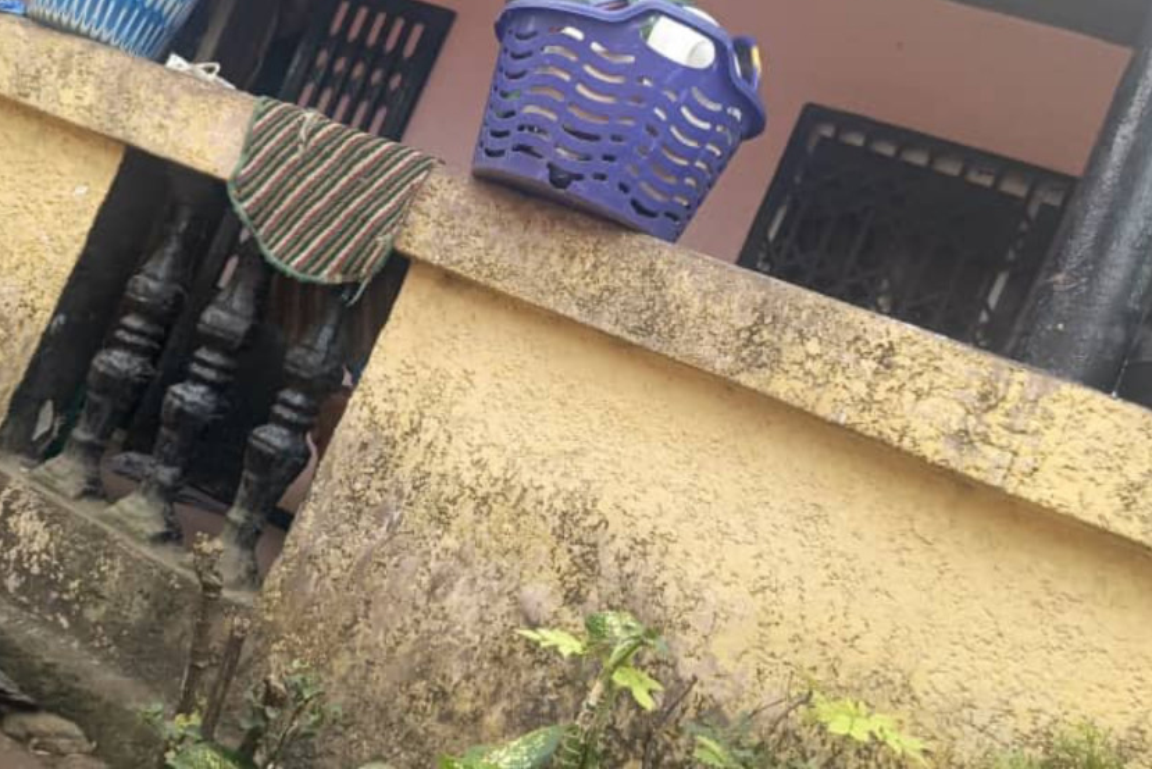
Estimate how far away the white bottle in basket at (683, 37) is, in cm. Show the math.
Edges: (651, 26), (719, 25)
Physical span ≈ 11.6 cm
Span in the image = √((719 − 651)² + (26 − 25)²) = 68 px
Focal length ≈ 1230 px
Depth = focal length × physical span / span in the image = 1230 × 11.6 / 68 = 209.8 cm
